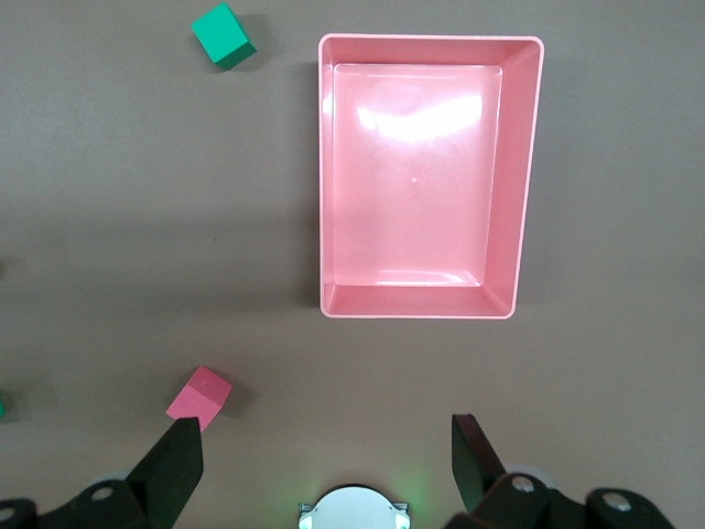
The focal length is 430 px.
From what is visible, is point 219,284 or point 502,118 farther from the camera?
point 219,284

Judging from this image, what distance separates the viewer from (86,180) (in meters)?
0.58

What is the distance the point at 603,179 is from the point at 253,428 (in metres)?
0.64

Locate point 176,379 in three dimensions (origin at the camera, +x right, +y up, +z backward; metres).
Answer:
(-0.279, -0.178, -0.664)

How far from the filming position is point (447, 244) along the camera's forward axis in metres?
0.61

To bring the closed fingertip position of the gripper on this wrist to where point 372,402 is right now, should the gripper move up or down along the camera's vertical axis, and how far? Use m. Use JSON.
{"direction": "down", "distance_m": 0.157}

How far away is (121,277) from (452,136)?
0.51 metres

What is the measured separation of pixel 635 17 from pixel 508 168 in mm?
246

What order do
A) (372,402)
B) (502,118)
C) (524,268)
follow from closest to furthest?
1. (502,118)
2. (524,268)
3. (372,402)

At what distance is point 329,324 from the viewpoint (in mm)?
640

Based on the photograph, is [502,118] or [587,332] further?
[587,332]

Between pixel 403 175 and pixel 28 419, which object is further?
pixel 28 419

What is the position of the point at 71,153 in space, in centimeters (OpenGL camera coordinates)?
(-38.5, 15.3, -57.3)

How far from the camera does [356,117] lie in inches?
22.12

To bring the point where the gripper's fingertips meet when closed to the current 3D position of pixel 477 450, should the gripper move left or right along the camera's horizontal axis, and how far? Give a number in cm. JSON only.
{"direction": "right", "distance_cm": 4.6}

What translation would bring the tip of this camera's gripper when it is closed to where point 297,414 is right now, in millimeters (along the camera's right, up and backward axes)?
(-80, -178, -517)

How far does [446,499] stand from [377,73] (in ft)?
2.25

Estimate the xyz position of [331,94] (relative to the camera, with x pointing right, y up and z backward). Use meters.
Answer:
(-0.030, 0.220, -0.543)

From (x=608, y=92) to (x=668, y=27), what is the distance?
0.320ft

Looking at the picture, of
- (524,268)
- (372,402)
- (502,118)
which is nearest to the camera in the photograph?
(502,118)

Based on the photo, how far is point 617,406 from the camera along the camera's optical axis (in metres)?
0.68

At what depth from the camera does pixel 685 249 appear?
60.8cm

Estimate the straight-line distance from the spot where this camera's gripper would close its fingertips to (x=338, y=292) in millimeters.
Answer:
434

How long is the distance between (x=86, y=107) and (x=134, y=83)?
7.4cm

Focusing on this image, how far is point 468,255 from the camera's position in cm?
61.0

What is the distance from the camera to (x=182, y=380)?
26.15 inches

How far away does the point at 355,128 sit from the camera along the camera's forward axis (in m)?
0.57
